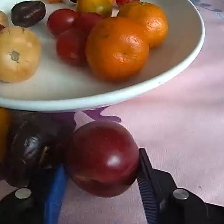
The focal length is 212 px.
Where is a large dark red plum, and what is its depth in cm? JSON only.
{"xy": [103, 158], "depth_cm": 9.3}
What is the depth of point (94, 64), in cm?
14.4
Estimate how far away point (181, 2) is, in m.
0.203
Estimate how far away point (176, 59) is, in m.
0.142
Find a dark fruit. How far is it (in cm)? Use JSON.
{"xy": [29, 148], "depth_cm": 9.5}
